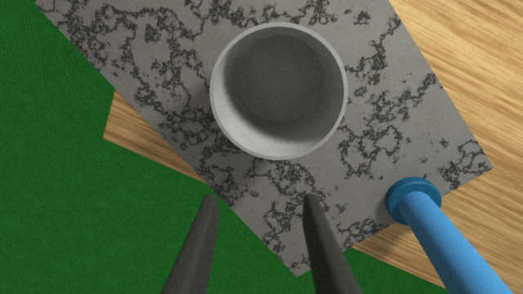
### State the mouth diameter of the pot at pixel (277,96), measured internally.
15.2 centimetres

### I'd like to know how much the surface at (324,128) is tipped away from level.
87°

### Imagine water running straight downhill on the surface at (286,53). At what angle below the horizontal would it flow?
0°

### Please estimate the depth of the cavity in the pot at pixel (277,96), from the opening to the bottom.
12.9 centimetres

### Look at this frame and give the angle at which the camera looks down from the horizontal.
68°

